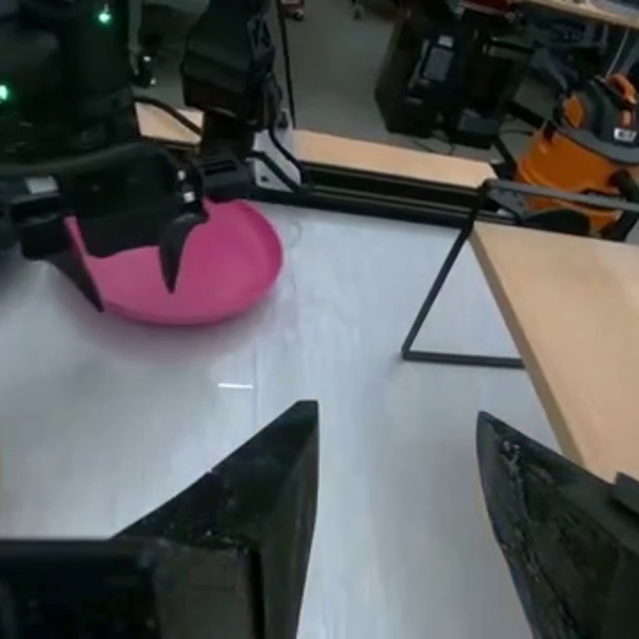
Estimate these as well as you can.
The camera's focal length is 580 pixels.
fingertips to the magenta plate at (210, 272) along approach axis	15.2in
lateral gap to the magenta plate at (210, 272)	left by 4.6in
